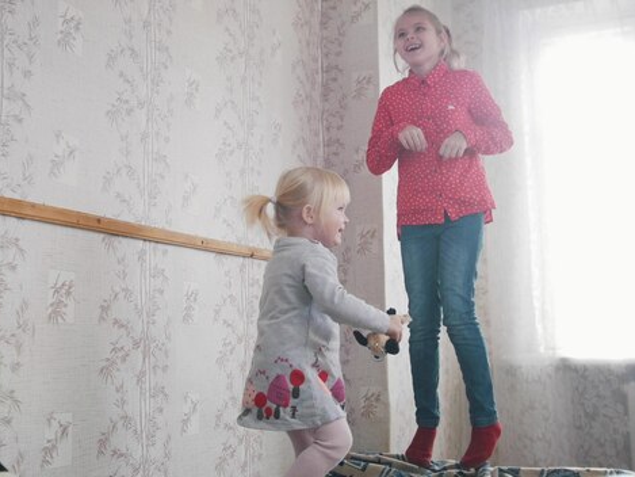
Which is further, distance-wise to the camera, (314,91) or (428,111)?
(314,91)

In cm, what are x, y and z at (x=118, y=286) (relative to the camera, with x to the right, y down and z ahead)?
(-53, 13, 185)

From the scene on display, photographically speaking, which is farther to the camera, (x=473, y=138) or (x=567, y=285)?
(x=567, y=285)

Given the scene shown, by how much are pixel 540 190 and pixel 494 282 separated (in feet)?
1.53

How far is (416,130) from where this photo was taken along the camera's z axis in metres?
2.12

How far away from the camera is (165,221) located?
2.06 m

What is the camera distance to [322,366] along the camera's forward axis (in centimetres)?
170

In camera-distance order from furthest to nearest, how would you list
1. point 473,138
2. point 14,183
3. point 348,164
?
point 348,164 → point 473,138 → point 14,183

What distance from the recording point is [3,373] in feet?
4.93

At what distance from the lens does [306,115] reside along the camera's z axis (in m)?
2.96

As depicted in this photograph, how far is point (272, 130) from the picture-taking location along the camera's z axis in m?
2.72

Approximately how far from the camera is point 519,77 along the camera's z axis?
3.34 meters

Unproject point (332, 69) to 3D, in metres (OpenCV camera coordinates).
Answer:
(0.06, -0.73, 3.07)

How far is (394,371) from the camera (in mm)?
2829

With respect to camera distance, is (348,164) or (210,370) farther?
(348,164)

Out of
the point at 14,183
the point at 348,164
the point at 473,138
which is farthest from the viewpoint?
the point at 348,164

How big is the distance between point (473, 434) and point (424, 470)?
19 centimetres

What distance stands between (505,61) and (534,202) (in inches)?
26.8

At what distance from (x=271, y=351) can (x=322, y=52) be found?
1791mm

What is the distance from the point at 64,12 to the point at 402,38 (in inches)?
40.4

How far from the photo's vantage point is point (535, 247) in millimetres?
3238

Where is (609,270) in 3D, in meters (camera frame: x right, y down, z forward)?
(1.26, 0.14, 3.09)

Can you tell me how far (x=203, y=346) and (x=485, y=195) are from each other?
3.22 ft
